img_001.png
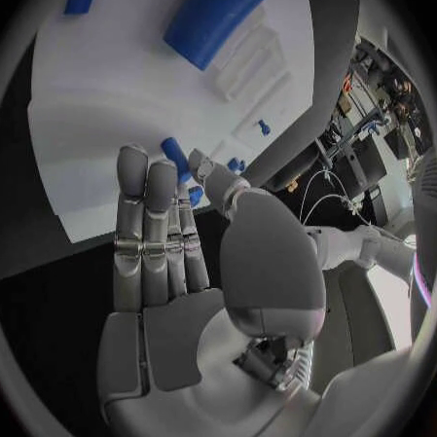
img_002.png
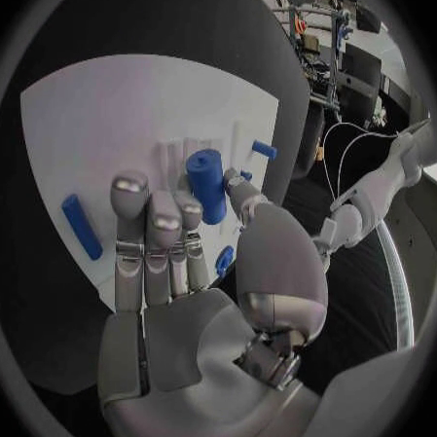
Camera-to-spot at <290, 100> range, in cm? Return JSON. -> {"estimate_cm": 28.5}
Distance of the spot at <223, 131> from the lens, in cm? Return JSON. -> {"estimate_cm": 15.9}
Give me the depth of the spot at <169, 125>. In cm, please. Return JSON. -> {"estimate_cm": 10.8}
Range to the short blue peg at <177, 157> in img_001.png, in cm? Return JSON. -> {"estimate_cm": 11.0}
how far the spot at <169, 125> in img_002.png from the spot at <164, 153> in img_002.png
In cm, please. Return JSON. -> {"estimate_cm": 2.3}
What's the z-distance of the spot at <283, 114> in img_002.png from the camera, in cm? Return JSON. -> {"estimate_cm": 28.4}
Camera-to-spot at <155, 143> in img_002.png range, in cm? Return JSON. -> {"estimate_cm": 10.6}
